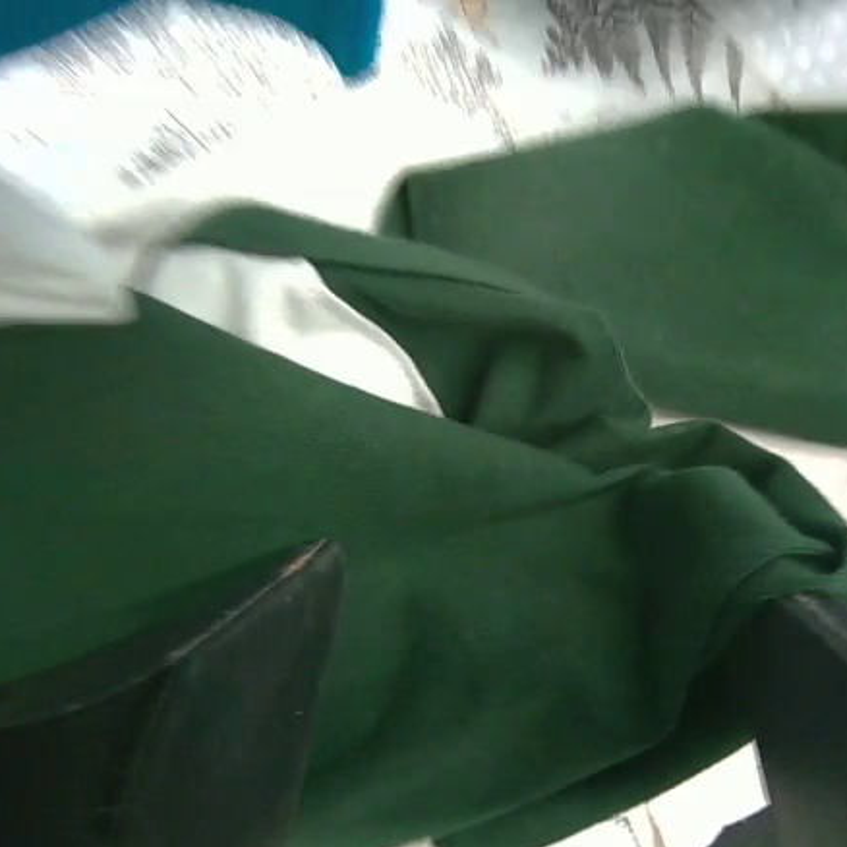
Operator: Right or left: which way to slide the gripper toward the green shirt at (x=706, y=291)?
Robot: right
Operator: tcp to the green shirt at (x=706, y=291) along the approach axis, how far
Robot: roughly 11.1 centimetres
